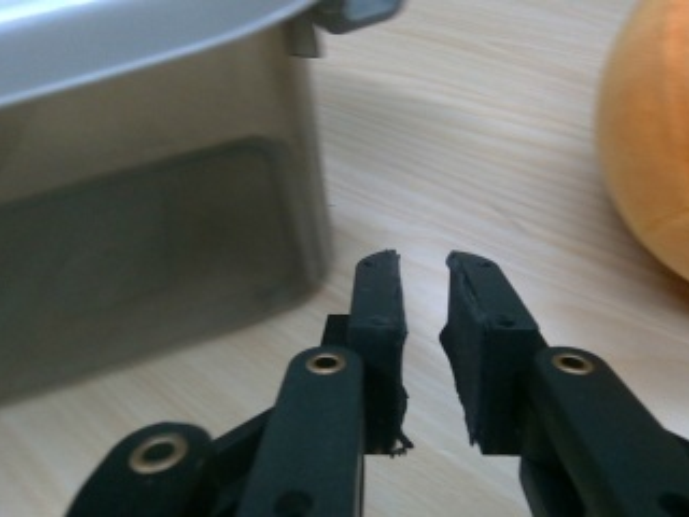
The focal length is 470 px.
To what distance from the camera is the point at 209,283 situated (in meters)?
0.199

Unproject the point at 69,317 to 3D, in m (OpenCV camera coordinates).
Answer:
(-0.111, 0.024, 0.198)

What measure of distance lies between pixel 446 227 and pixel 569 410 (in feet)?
0.517

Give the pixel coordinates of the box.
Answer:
[110,248]

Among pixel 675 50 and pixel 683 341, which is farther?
pixel 683 341

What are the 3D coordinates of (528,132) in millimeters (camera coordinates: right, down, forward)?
(98, -67, 242)

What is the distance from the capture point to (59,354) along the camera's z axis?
19.6cm

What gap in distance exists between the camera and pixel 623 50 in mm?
145

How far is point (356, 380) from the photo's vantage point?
6.6 centimetres

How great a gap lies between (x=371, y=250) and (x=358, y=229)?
0.014 metres

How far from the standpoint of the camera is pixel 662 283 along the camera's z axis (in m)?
0.178

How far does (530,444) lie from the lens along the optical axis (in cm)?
7.2

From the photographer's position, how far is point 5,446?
0.177m

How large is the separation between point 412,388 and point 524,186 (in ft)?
0.377

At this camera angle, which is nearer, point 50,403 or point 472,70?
point 50,403

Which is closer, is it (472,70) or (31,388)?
(31,388)

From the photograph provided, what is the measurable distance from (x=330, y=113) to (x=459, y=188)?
9.5cm

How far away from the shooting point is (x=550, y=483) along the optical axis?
65 millimetres
